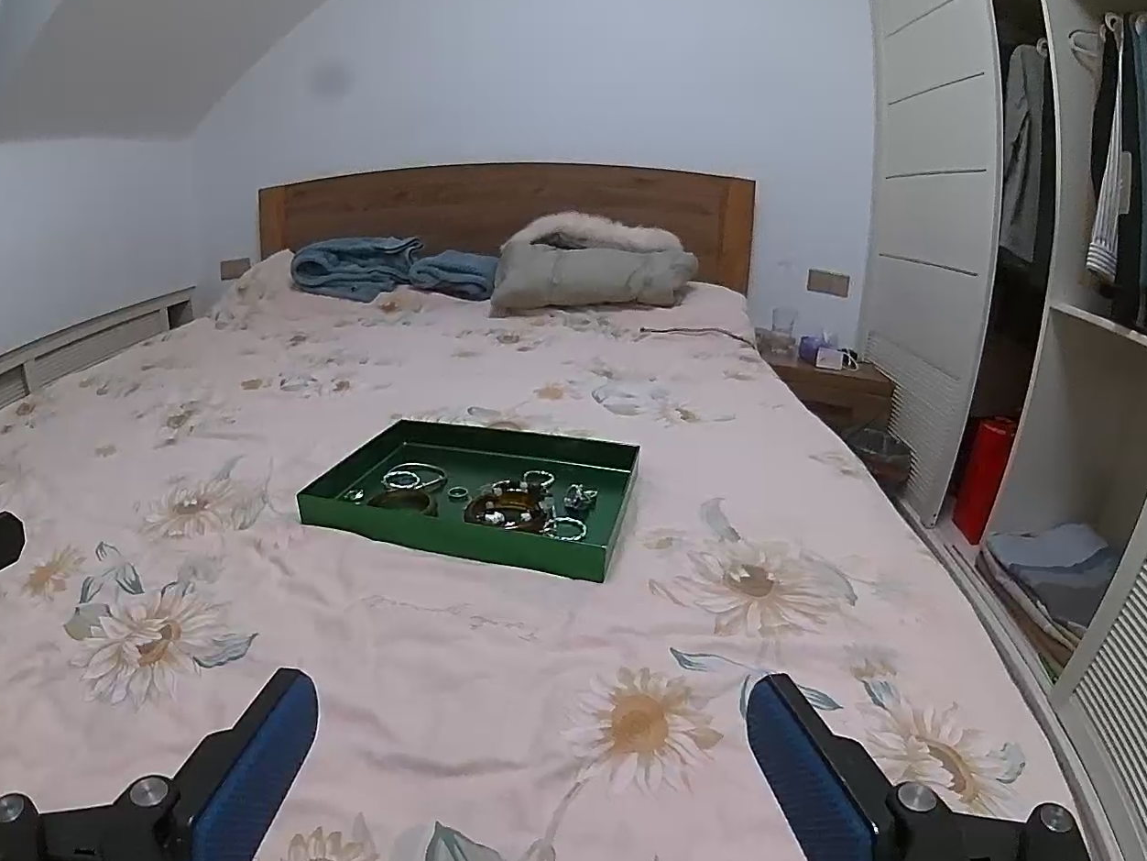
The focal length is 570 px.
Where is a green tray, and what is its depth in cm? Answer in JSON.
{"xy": [475, 459], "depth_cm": 65.9}
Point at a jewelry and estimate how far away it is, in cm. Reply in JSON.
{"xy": [415, 476], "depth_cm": 60.9}
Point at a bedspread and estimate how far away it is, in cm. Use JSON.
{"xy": [531, 856], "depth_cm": 24.6}
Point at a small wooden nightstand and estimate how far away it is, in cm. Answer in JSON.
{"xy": [857, 397], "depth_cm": 153.9}
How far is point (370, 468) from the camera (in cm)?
63.0
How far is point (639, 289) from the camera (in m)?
1.388
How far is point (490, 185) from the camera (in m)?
1.722
